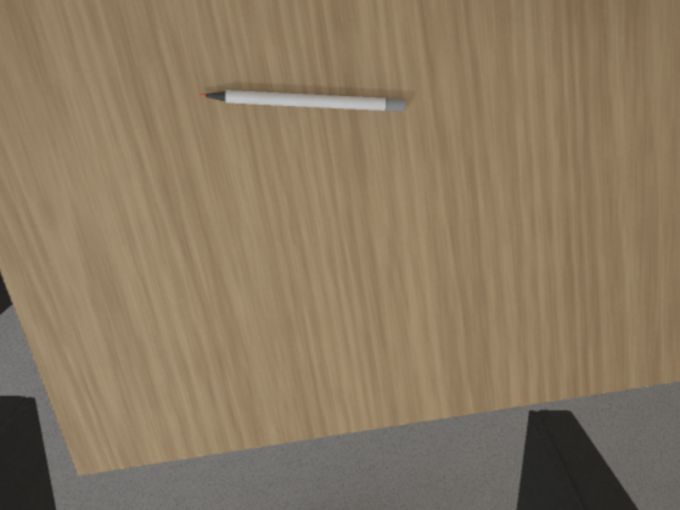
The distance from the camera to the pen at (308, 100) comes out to 34.9 cm.
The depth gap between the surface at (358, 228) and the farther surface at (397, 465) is 105.8 cm.
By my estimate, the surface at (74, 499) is 145.2 cm from the camera.
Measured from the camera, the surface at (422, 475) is 145.4 cm away.
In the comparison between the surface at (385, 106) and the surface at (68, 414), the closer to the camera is the surface at (385, 106).
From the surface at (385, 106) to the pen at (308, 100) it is 4.6 cm.
